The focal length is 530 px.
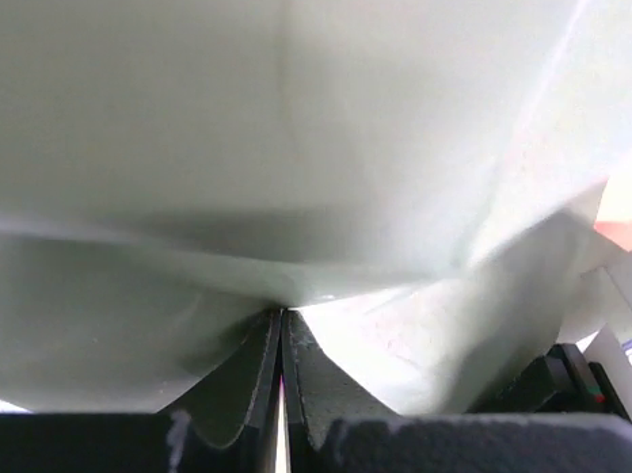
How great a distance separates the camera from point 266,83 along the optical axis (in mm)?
106

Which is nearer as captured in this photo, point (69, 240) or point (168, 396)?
point (69, 240)

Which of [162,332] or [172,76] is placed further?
[162,332]

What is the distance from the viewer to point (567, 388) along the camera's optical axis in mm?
222

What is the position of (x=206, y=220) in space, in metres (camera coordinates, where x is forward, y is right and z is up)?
(0.113, -0.023, 0.003)

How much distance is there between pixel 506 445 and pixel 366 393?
0.184ft

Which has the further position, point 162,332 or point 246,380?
point 162,332

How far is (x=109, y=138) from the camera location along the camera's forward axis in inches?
3.57

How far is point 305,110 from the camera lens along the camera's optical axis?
4.53 inches

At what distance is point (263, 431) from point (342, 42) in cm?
8.1

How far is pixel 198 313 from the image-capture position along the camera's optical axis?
0.123 m

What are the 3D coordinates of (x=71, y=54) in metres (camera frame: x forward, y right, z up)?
(0.081, -0.038, 0.028)

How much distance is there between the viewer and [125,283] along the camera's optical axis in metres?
0.107

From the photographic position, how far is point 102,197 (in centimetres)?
9.5

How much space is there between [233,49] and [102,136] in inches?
1.13

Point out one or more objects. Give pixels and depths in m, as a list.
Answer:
- pale green sheet (255, 102): 0.106 m

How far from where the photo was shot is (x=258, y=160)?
0.113 meters

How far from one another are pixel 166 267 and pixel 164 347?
21 mm
